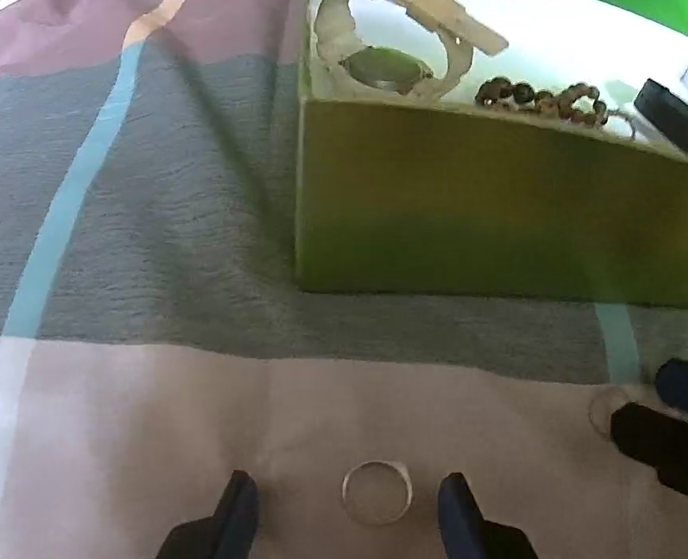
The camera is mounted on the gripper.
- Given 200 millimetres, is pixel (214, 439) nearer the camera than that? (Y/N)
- Y
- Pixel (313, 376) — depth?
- 135 millimetres
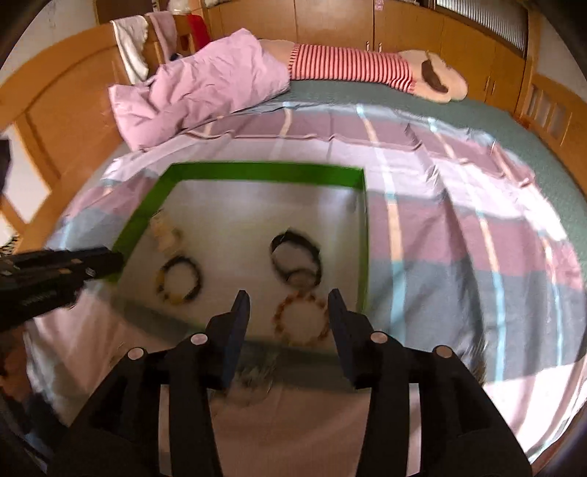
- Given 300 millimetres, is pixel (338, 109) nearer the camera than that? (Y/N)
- N
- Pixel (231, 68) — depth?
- 509 millimetres
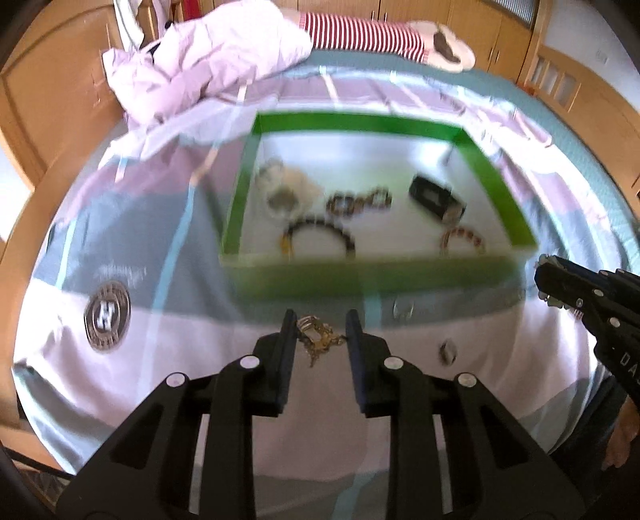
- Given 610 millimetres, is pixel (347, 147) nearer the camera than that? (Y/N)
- Y
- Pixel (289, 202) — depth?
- 248 millimetres
